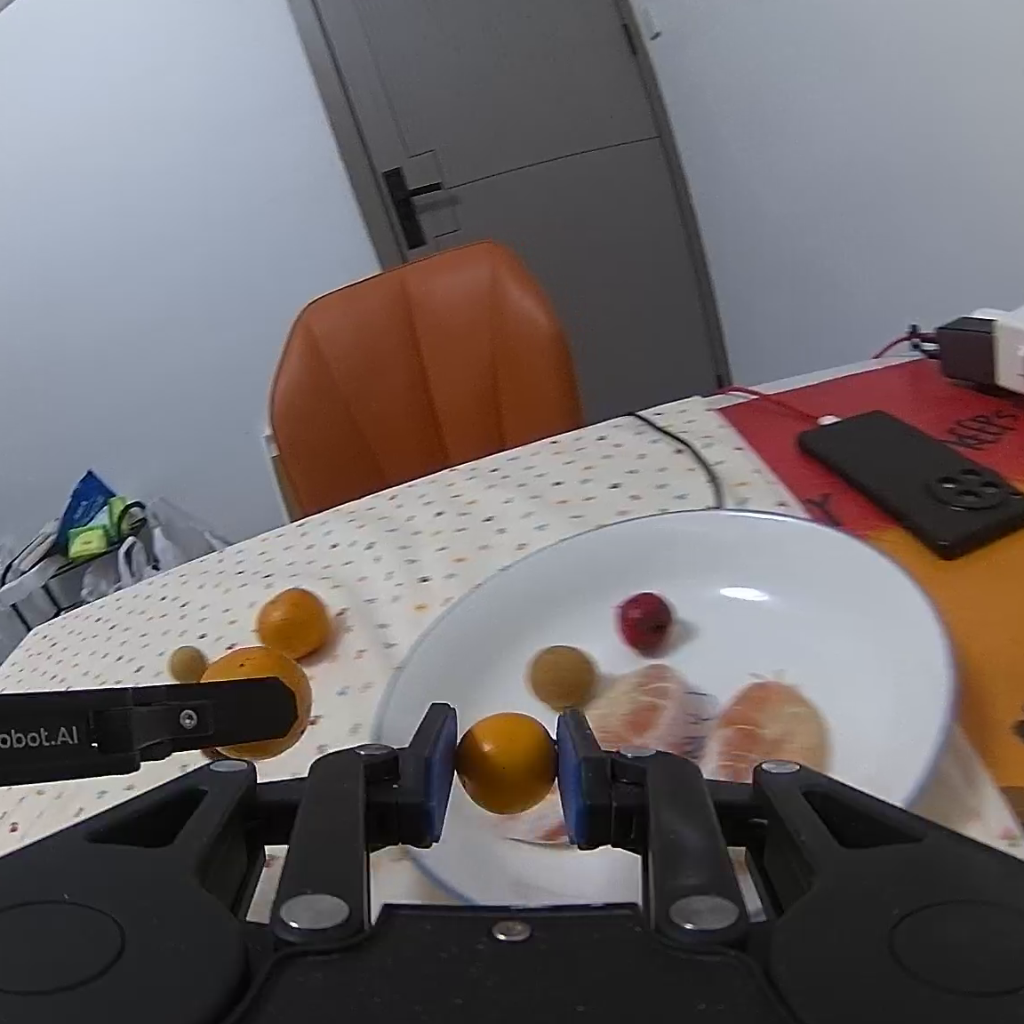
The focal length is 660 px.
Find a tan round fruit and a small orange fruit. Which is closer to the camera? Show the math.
Tan round fruit: at (559, 676), depth ≈ 26.1 cm
Small orange fruit: at (504, 760), depth ≈ 11.9 cm
Comparison: 11.9 < 26.1
Closer to the camera: small orange fruit
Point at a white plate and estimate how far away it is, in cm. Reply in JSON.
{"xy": [771, 596], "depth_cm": 27.2}
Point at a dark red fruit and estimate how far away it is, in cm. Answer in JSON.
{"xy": [643, 615], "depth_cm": 27.5}
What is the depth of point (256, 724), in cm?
15.8
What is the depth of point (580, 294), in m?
1.80
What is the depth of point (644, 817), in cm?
9.2
